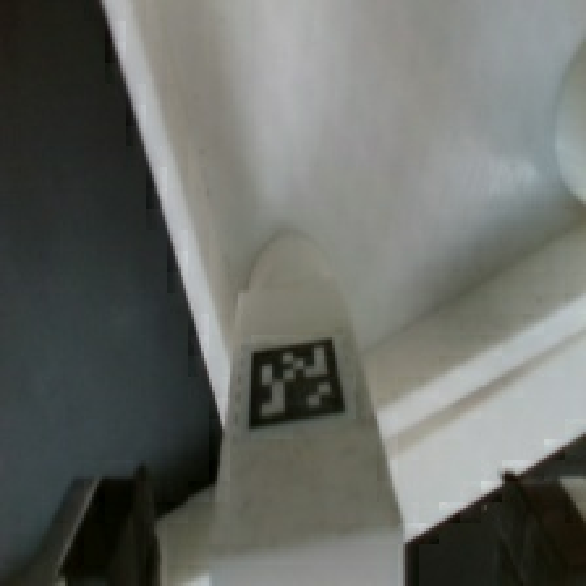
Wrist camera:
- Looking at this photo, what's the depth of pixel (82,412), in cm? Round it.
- Approx. 16 cm
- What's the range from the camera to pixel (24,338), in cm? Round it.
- Approx. 15 cm
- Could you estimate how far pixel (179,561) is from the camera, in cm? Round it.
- Approx. 15 cm
